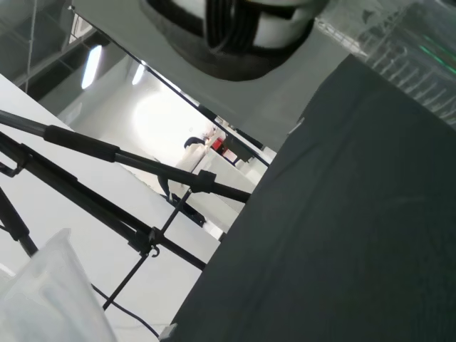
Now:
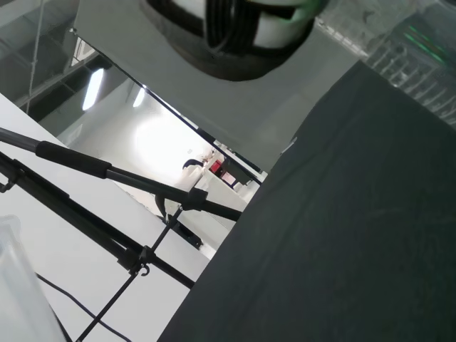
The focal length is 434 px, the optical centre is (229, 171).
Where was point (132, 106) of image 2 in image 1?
[131, 83]
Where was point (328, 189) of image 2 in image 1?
[341, 175]
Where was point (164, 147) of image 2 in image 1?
[164, 125]
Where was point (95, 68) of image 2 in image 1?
[93, 45]
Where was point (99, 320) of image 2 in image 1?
[112, 301]
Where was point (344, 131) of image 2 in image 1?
[355, 114]
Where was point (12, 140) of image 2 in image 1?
[19, 124]
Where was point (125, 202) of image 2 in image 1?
[129, 182]
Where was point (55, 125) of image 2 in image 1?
[55, 104]
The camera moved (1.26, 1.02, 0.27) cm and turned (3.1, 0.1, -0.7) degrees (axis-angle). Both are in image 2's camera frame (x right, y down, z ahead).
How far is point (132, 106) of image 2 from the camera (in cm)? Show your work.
Match in image 1: (131, 83)
Lens distortion: small
Without the rotation = (131, 83) rotated by (-3.1, -0.1, 0.7) degrees = (132, 106)
Parallax in x = 132 - 132 = 0 px, too small to triangulate
Depth by eye ≈ 779.6 cm
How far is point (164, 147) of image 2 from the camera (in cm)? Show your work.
Match in image 1: (164, 125)
Lens distortion: small
Without the rotation = (164, 125) rotated by (-3.1, -0.1, 0.7) degrees = (164, 148)
Parallax in y = 148 - 147 = 1 px, too small to triangulate
Depth by eye ≈ 769.5 cm
